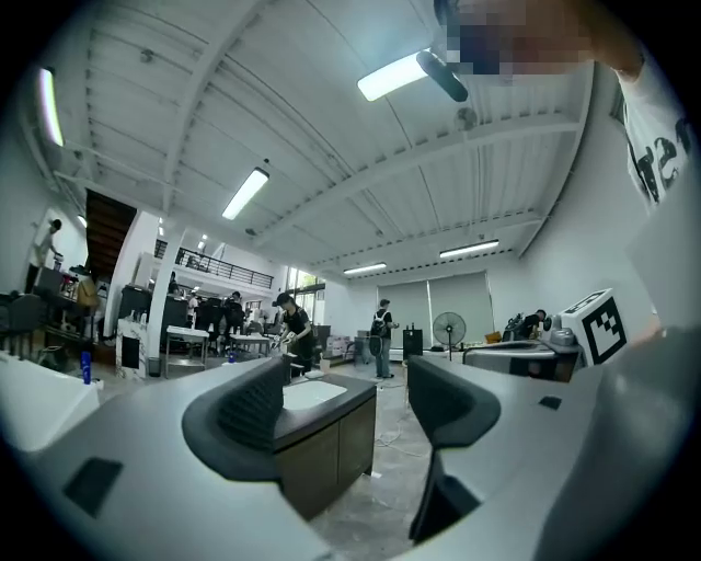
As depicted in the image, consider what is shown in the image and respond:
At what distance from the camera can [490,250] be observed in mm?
3748

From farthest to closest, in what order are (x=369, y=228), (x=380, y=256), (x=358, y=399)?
(x=380, y=256), (x=369, y=228), (x=358, y=399)

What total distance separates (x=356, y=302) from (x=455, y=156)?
5.23 metres

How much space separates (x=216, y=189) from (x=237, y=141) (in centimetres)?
107.3

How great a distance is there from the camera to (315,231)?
11.398ft

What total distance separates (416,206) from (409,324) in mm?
3881

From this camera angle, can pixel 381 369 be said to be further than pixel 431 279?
No

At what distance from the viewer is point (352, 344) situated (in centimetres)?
513.7

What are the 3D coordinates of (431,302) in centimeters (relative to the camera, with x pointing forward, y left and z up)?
(492.6, -257.4, -79.0)

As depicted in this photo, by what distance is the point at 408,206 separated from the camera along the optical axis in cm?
257.7

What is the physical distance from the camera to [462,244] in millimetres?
3573

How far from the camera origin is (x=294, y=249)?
430.4 cm

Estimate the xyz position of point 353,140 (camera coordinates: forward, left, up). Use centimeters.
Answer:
(156.7, -4.1, 155.2)

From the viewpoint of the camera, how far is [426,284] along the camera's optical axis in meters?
5.08

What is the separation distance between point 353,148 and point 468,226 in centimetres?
263.1

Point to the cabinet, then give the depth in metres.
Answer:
(332, 428), 0.613 metres

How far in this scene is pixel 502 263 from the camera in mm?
3765

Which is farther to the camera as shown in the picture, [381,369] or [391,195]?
[381,369]
